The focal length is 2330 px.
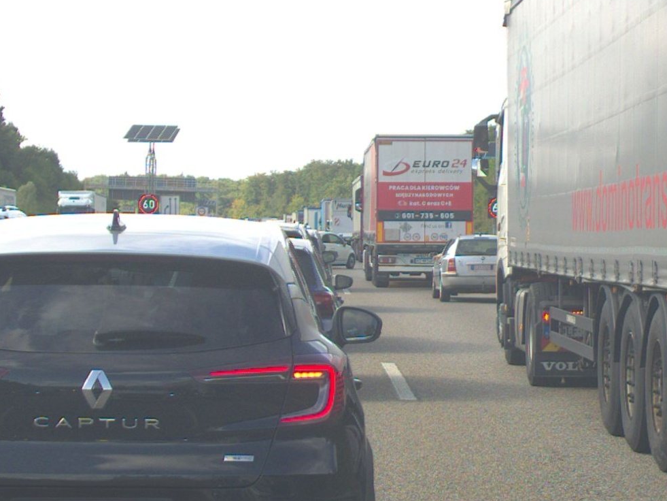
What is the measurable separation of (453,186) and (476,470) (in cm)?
4533

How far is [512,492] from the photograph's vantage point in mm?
13434

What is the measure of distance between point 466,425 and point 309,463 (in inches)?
426

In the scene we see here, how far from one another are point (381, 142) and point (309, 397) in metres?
52.6

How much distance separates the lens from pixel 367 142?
196ft

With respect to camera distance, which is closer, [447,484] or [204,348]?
[204,348]

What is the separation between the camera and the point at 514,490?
13.4 metres

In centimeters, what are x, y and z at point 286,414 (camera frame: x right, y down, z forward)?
(-15, 51, 724)

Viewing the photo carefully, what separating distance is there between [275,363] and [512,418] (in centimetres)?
1150

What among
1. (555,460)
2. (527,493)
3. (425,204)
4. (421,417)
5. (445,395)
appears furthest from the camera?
(425,204)

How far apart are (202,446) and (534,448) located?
30.2 feet

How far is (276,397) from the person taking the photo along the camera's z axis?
728cm

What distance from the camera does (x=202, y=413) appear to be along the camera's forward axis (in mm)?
7213

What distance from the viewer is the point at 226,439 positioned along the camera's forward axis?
718 cm

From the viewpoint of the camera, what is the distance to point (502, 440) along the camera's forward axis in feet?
54.7

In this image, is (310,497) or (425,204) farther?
(425,204)

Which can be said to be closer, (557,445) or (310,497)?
(310,497)

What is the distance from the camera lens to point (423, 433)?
17221mm

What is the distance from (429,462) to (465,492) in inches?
66.6

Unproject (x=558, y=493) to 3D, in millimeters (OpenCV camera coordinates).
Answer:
(1304, 1393, 13465)

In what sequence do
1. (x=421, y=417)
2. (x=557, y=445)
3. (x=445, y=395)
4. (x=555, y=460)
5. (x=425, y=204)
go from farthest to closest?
(x=425, y=204) > (x=445, y=395) > (x=421, y=417) > (x=557, y=445) > (x=555, y=460)

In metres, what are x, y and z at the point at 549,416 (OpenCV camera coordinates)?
(1.75, 1.34, 18.90)

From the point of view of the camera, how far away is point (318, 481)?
7.20m
